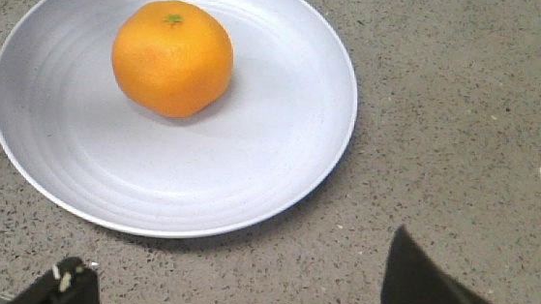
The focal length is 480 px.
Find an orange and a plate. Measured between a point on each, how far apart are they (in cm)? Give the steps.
Orange: pixel (171, 56), depth ≈ 27.5 cm
Plate: pixel (135, 170), depth ≈ 29.4 cm
Difference across the image ≈ 7.1 cm
Depth difference = 29.4 - 27.5 = 1.9 cm
Total distance = sqrt(difference across the image^2 + depth difference^2) = sqrt(7.1^2 + 1.9^2) = 7.3 cm
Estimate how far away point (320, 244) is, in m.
0.279
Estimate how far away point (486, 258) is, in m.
0.281
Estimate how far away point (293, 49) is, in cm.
34.6
